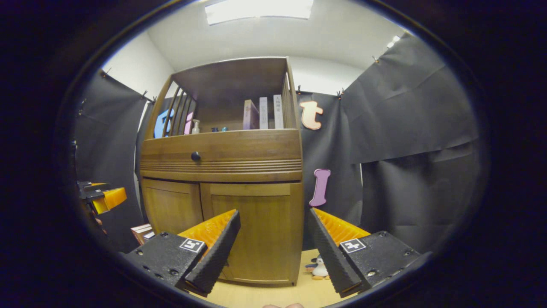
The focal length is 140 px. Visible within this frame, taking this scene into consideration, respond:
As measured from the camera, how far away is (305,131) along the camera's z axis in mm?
990

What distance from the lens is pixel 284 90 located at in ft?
1.934

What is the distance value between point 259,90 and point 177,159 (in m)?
0.599

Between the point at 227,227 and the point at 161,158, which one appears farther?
the point at 161,158

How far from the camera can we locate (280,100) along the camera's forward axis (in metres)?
0.629

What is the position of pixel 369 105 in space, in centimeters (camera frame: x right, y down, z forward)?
(64.2, -40.0, 70.6)

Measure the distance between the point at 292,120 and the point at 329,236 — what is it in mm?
403

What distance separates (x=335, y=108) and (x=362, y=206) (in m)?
0.978

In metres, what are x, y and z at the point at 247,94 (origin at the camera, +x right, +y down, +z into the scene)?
(-0.159, -0.412, 0.710)

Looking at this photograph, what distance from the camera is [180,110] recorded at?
63.6cm

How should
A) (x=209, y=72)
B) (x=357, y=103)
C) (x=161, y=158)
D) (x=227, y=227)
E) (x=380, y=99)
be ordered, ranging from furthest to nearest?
(x=357, y=103), (x=380, y=99), (x=209, y=72), (x=161, y=158), (x=227, y=227)

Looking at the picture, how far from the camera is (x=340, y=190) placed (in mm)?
930

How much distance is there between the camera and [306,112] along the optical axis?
3.338ft

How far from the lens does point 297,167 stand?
333mm

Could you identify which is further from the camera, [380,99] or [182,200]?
[380,99]

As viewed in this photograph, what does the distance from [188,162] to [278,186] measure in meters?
0.251

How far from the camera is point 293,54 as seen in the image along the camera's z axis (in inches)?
51.83

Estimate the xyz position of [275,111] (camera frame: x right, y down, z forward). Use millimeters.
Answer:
(4, -248, 619)

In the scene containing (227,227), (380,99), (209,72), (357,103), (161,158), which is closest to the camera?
(227,227)

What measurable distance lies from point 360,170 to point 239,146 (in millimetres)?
973

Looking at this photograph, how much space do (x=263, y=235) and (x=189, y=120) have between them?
0.784 meters

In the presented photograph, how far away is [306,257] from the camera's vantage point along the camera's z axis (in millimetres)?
630

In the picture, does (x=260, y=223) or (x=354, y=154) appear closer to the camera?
(x=260, y=223)
